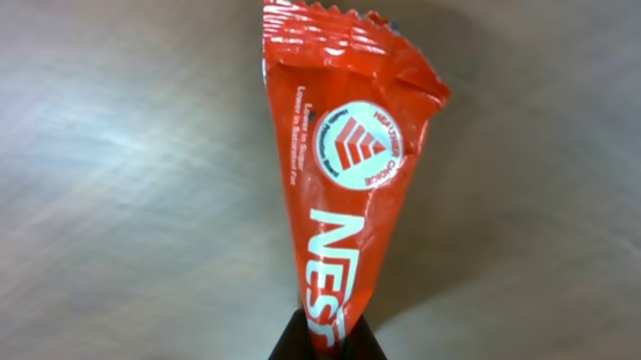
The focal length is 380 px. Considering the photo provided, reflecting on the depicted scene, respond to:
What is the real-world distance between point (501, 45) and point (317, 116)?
36 millimetres

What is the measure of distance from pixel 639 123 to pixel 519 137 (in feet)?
0.069

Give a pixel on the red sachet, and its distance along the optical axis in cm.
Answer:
(344, 169), 6.4 cm

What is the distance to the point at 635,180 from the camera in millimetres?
72

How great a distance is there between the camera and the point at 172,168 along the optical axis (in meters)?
0.085

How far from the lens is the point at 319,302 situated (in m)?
0.072

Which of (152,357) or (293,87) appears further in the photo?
(152,357)

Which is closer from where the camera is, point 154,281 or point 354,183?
point 354,183

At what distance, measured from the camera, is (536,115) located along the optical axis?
70 millimetres

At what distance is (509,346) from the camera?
89 millimetres

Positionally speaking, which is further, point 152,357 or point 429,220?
point 152,357

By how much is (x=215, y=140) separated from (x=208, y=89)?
0.011 meters

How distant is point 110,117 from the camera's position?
3.24 inches

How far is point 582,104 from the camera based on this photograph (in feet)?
0.224

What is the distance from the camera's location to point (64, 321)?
0.350ft

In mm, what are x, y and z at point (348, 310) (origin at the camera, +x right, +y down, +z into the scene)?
(5, 26, 73)

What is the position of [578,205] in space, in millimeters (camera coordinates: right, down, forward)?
(53, 5, 75)

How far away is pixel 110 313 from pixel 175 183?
47 millimetres
